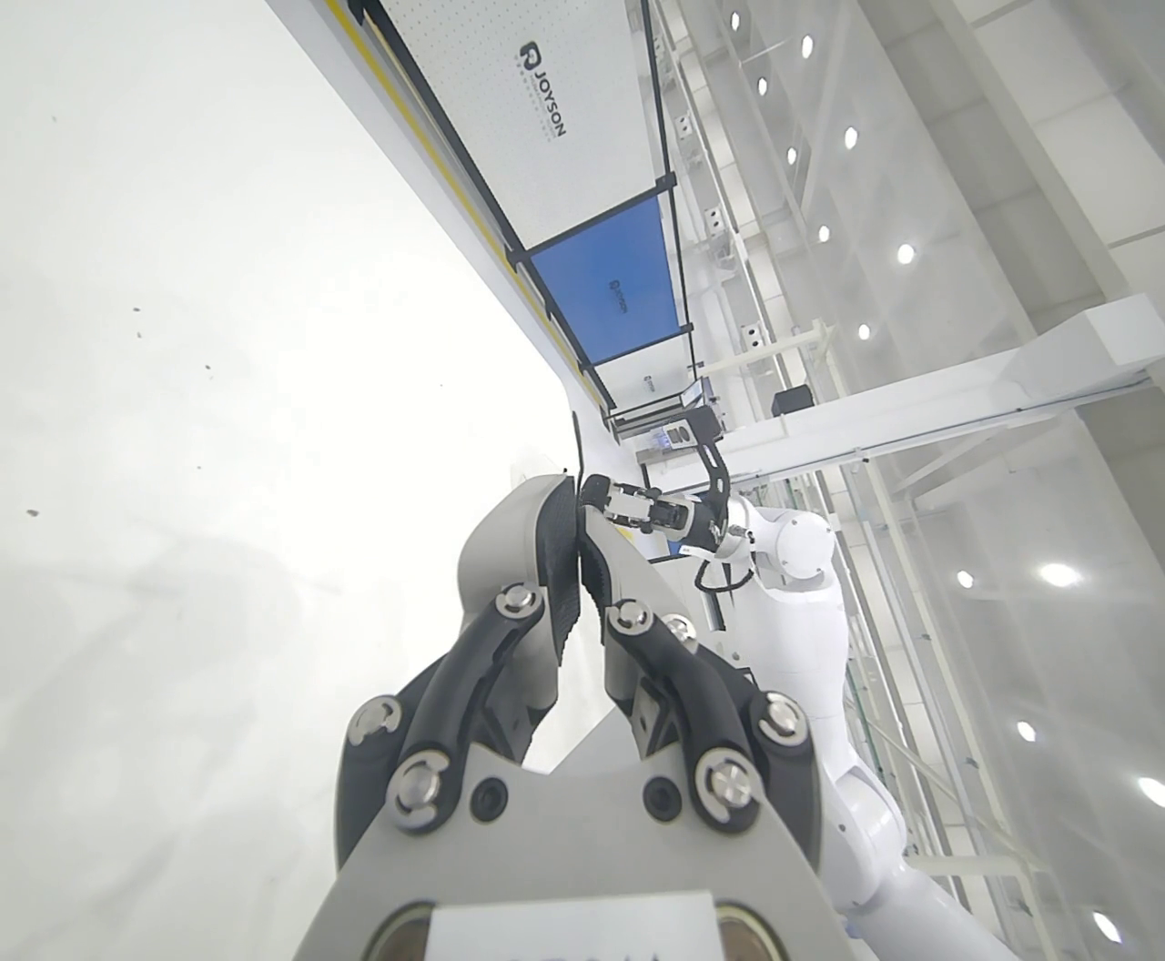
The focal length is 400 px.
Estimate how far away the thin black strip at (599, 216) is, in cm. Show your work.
Physical size: about 82.1 cm
Edges: (518, 259), (674, 178)
Size in the image = sqrt((674 - 518)^2 + (259 - 178)^2) = 176 px
Depth = focal length * physical size / size in the image = 400 * 82.1 / 176 = 186.6 cm
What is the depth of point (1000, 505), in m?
2.95
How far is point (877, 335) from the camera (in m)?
3.46
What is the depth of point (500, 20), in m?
1.31
